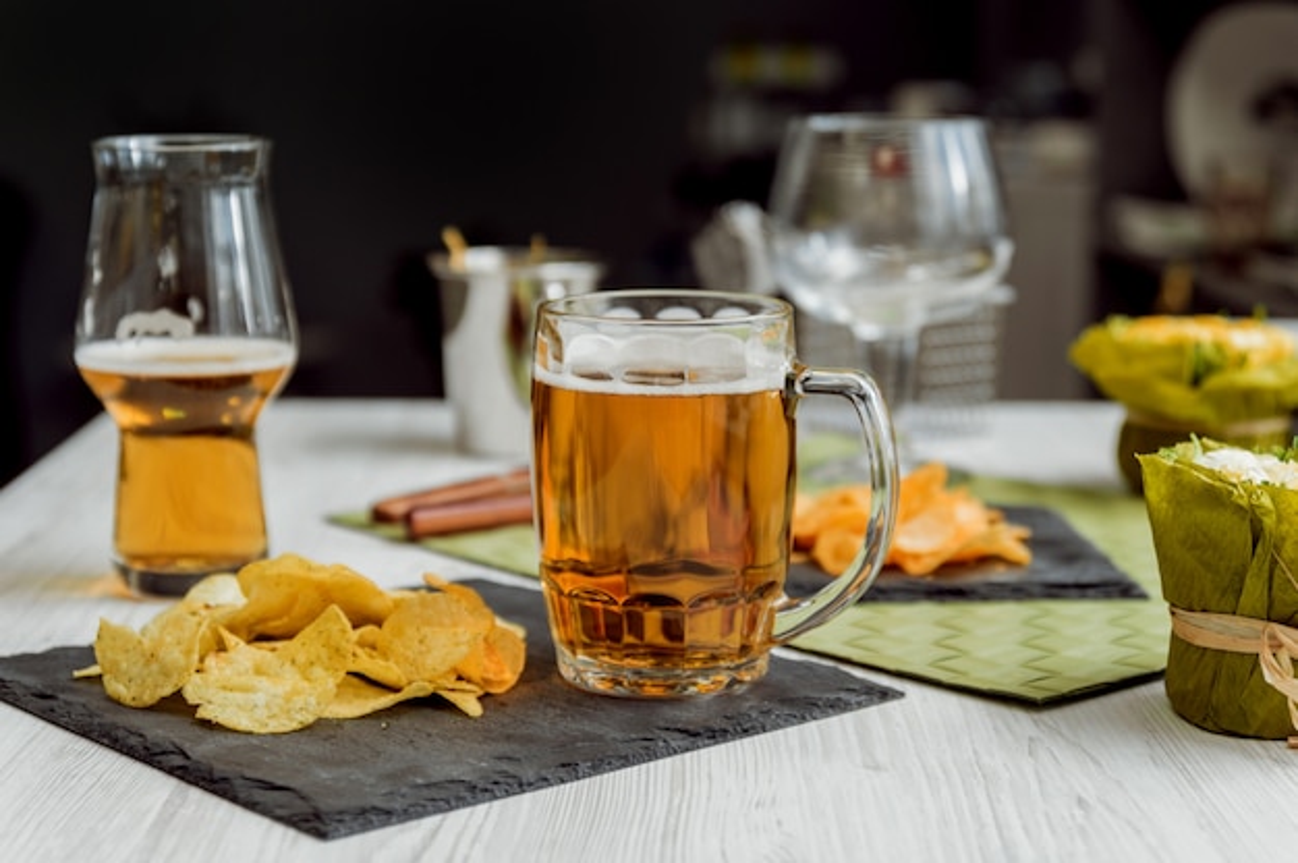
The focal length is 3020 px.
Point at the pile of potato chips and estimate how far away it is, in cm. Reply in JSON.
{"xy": [307, 646], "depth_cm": 104.7}
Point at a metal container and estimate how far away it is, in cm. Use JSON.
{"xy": [498, 335], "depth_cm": 154.0}
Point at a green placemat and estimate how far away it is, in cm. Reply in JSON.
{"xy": [967, 631], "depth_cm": 115.6}
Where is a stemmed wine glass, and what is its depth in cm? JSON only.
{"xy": [888, 231], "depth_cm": 150.0}
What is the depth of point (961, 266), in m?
1.51
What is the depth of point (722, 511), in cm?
105.7
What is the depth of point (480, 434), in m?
1.54
